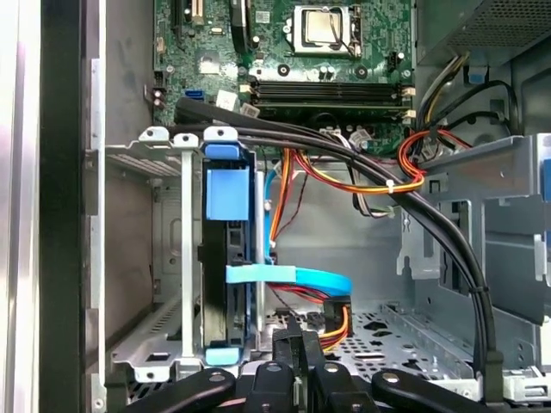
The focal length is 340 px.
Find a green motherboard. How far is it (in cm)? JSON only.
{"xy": [198, 60], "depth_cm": 31.7}
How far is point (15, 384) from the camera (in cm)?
32.4
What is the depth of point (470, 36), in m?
0.283
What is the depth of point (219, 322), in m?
0.179
